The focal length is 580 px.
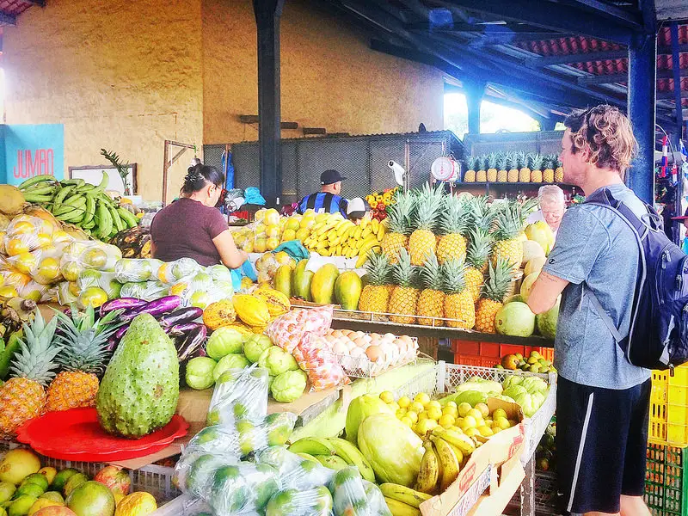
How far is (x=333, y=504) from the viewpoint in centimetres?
135

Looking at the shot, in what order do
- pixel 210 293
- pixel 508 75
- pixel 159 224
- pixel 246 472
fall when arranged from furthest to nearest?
pixel 508 75
pixel 159 224
pixel 210 293
pixel 246 472

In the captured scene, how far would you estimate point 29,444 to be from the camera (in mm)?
1901

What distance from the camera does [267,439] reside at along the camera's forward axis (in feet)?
5.16

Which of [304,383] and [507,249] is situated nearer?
[304,383]

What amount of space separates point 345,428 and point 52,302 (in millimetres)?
2579

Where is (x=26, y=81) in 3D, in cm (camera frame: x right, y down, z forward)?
(-710, -395, 1300)

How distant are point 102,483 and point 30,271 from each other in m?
2.65

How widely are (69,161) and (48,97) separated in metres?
1.53

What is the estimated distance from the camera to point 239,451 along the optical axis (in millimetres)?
1508

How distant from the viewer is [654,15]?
729 cm

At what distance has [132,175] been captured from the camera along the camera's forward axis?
11.6m

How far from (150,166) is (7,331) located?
9.16m

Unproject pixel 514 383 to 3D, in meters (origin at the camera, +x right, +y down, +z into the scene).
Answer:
(0.87, 0.64, 2.95)

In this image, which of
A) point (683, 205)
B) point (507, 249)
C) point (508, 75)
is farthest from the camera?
point (508, 75)

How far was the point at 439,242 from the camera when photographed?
144 inches

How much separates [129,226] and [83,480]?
154 inches

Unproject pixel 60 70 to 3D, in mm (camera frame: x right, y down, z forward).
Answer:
(-6090, -4020, 12500)

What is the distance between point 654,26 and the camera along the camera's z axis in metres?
7.36

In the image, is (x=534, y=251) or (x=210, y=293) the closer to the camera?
(x=210, y=293)

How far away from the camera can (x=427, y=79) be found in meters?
19.3

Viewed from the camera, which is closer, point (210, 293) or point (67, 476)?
point (67, 476)

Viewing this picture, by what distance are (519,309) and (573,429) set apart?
95 centimetres
